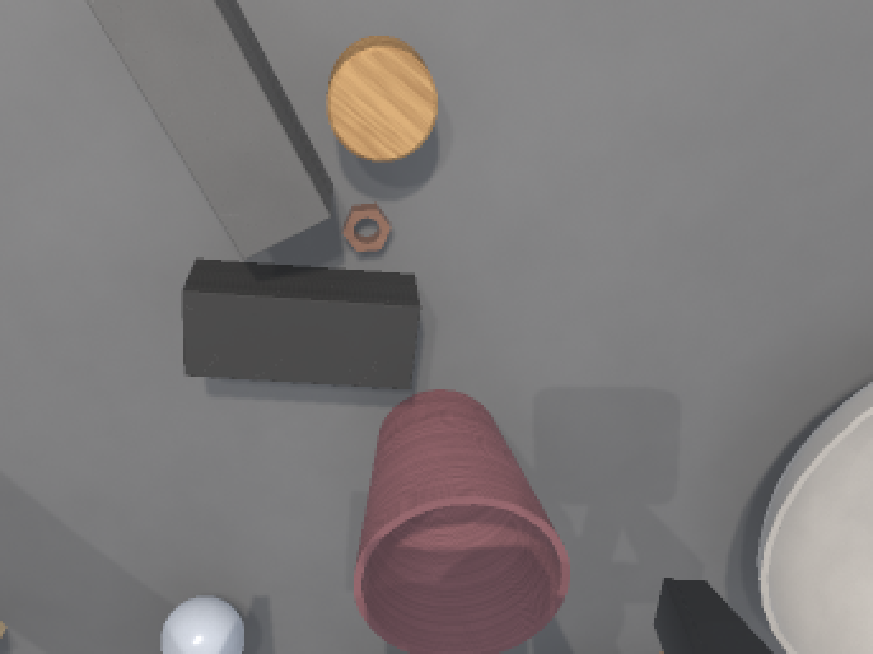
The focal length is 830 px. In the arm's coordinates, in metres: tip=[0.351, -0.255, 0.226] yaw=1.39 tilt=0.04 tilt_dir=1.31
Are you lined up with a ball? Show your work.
Ball: at (202, 640)
Going straight down, the gripper lands at: (336, 186)
Error right in the picture ≈ -0.067 m
Error up in the picture ≈ -0.202 m
Picture right, in the arm's axes = (cos(yaw), sin(yaw)) = (cos(1.39), sin(1.39)) = (0.180, 0.984)
Picture up, in the arm's axes = (-sin(yaw), cos(yaw)) = (-0.984, 0.180)
Move = error right × picture right + error up × picture up = -0.067 × (0.180, 0.984) + (-0.202) × (-0.984, 0.180) = (0.187, -0.102) m
Goal = tip + move = (0.351, -0.255) + (0.187, -0.102) = (0.538, -0.357) m
Distance to move = √(0.187² + (-0.102)²) = 0.213 m
Lined up (within 0.02 m)? 0.213 ≥ 0.02, so no
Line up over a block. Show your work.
Block: at (299, 324)
Going straight down, the gripper lands at: (336, 186)
Error right in the picture ≈ -0.015 m
Error up in the picture ≈ -0.042 m
Picture right, in the arm's axes = (cos(yaw), sin(yaw)) = (cos(1.39), sin(1.39)) = (0.180, 0.984)
Picture up, in the arm's axes = (-sin(yaw), cos(yaw)) = (-0.984, 0.180)
Move = error right × picture right + error up × picture up = -0.015 × (0.180, 0.984) + (-0.042) × (-0.984, 0.180) = (0.039, -0.022) m
Goal = tip + move = (0.351, -0.255) + (0.039, -0.022) = (0.390, -0.277) m
Distance to move = √(0.039² + (-0.022)²) = 0.045 m
Lined up already (within 0.02 m)? 0.045 ≥ 0.02, so no
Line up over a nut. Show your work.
Nut: at (375, 237)
Going straight down, the gripper lands at: (336, 186)
Error right in the picture ≈ 0.015 m
Error up in the picture ≈ -0.019 m
Picture right, in the arm's axes = (cos(yaw), sin(yaw)) = (cos(1.39), sin(1.39)) = (0.180, 0.984)
Picture up, in the arm's axes = (-sin(yaw), cos(yaw)) = (-0.984, 0.180)
Move = error right × picture right + error up × picture up = 0.015 × (0.180, 0.984) + (-0.019) × (-0.984, 0.180) = (0.021, 0.011) m
Goal = tip + move = (0.351, -0.255) + (0.021, 0.011) = (0.372, -0.244) m
Distance to move = √(0.021² + 0.011²) = 0.024 m
Lined up already (within 0.02 m)? 0.024 ≥ 0.02, so no
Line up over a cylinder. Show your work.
Cylinder: at (380, 100)
Going straight down, the gripper lands at: (336, 186)
Error right in the picture ≈ 0.016 m
Error up in the picture ≈ 0.037 m
Picture right, in the arm's axes = (cos(yaw), sin(yaw)) = (cos(1.39), sin(1.39)) = (0.180, 0.984)
Picture up, in the arm's axes = (-sin(yaw), cos(yaw)) = (-0.984, 0.180)
Move = error right × picture right + error up × picture up = 0.016 × (0.180, 0.984) + 0.037 × (-0.984, 0.180) = (-0.034, 0.022) m
Goal = tip + move = (0.351, -0.255) + (-0.034, 0.022) = (0.317, -0.233) m
Distance to move = √((-0.034)² + 0.022²) = 0.040 m
Lined up already (within 0.02 m)? 0.040 ≥ 0.02, so no
